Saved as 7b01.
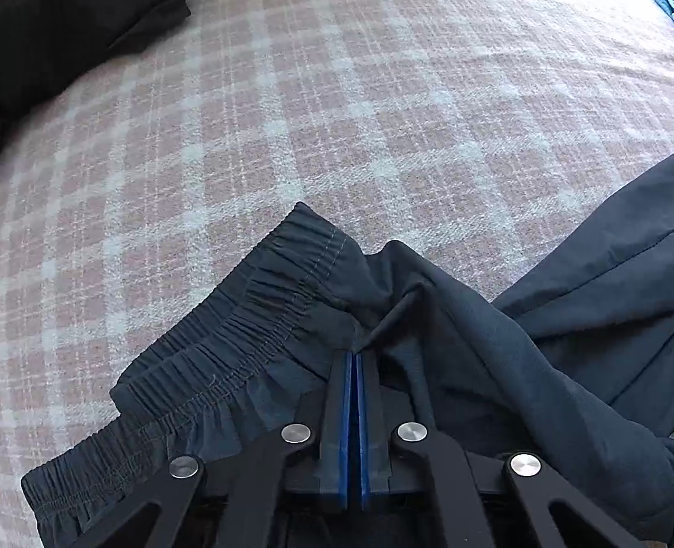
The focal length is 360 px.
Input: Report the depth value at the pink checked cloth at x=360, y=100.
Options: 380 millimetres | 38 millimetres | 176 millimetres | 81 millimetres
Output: 176 millimetres
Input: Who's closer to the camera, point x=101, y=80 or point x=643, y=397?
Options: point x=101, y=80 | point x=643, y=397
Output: point x=643, y=397
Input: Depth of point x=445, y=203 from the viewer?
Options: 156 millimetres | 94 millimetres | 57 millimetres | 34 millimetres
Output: 156 millimetres
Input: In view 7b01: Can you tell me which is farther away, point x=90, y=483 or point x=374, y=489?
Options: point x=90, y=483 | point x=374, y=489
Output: point x=90, y=483
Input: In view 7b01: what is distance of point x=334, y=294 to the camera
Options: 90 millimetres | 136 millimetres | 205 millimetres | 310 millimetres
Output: 136 millimetres
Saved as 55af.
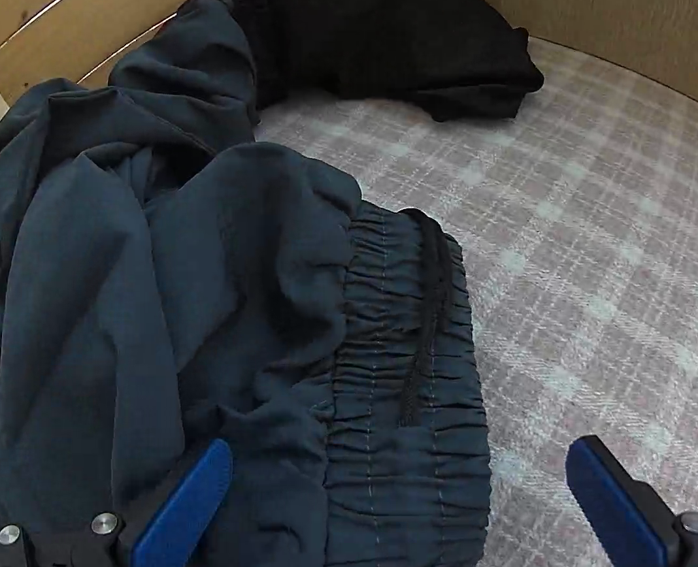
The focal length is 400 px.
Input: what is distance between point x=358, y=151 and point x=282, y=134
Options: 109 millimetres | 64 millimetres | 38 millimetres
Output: 64 millimetres
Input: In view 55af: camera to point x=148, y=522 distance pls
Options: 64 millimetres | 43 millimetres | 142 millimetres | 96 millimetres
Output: 64 millimetres
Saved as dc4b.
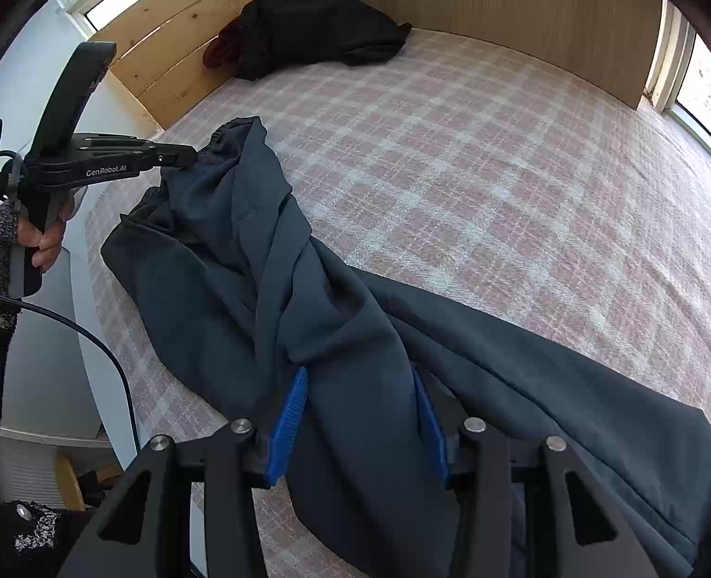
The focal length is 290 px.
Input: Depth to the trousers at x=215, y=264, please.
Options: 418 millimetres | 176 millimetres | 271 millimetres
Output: 176 millimetres
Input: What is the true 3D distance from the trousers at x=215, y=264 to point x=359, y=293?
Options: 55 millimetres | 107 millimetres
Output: 107 millimetres
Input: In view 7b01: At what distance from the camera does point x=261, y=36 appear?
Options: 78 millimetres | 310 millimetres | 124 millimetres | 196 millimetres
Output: 196 millimetres
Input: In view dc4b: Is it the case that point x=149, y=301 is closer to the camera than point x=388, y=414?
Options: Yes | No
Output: No
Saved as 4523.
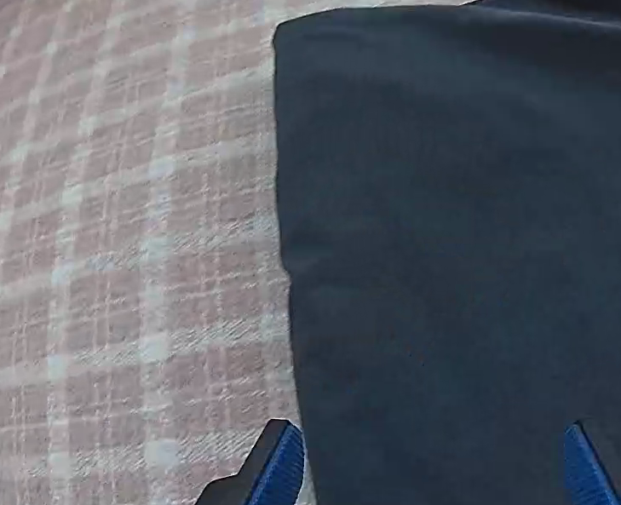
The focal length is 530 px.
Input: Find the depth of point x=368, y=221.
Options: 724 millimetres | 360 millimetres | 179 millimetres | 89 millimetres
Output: 179 millimetres
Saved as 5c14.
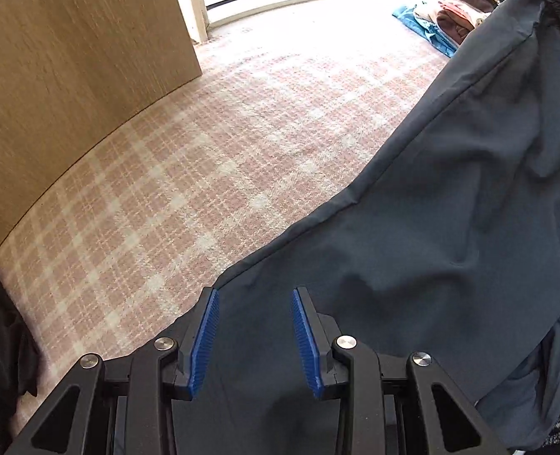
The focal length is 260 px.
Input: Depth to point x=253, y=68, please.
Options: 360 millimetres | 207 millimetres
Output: 207 millimetres
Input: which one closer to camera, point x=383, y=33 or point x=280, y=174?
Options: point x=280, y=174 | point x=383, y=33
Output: point x=280, y=174
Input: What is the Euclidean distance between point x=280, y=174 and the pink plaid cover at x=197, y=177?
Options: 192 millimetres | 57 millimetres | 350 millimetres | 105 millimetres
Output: 57 millimetres
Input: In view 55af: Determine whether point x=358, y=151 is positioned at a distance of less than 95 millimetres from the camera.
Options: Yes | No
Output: No
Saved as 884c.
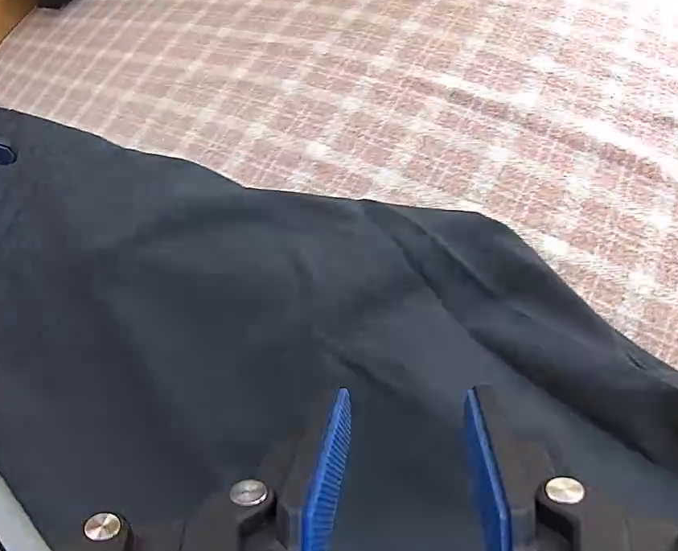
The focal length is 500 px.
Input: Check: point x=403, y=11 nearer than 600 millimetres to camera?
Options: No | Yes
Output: Yes
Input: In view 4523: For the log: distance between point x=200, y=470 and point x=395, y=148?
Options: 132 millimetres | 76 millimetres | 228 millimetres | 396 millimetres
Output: 132 millimetres
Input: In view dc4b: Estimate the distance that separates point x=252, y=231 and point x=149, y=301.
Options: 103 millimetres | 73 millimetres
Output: 103 millimetres
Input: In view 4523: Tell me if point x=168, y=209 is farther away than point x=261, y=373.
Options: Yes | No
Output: Yes
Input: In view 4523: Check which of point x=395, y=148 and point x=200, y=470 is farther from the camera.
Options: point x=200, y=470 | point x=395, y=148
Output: point x=395, y=148
